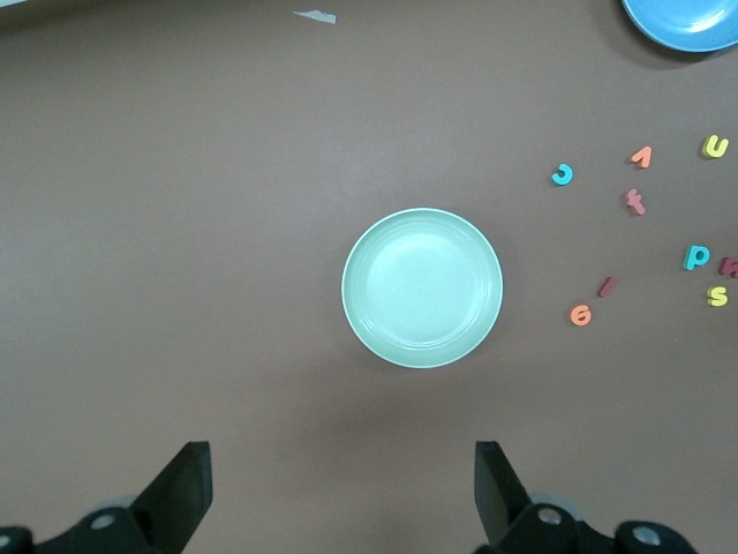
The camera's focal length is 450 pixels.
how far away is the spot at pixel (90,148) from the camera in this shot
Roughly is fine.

57 centimetres

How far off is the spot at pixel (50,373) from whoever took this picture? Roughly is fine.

59 centimetres

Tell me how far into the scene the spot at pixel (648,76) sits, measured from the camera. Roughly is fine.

54 centimetres

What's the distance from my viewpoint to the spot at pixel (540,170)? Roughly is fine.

56 centimetres

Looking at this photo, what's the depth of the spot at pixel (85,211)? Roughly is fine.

57 centimetres

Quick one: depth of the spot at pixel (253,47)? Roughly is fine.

55 centimetres

